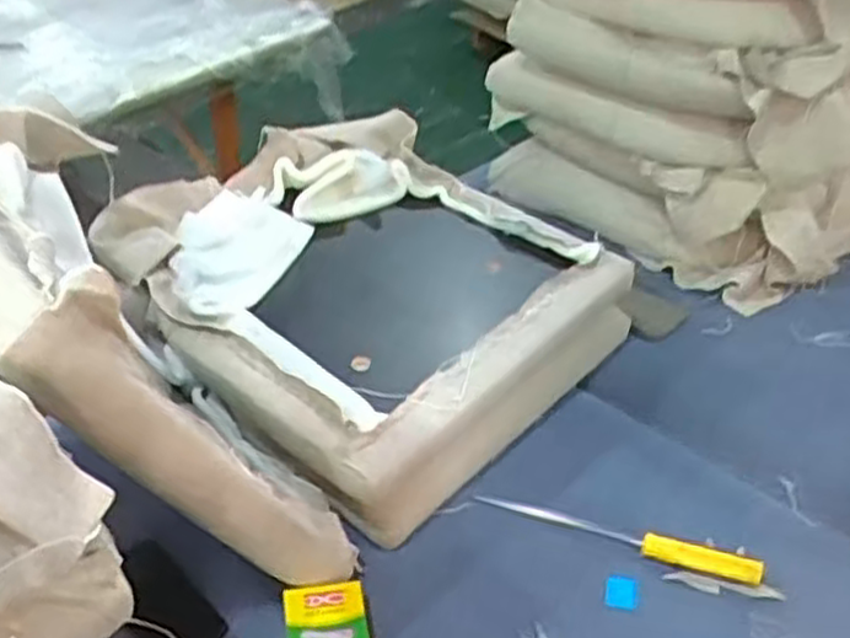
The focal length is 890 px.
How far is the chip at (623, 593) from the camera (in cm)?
88.2
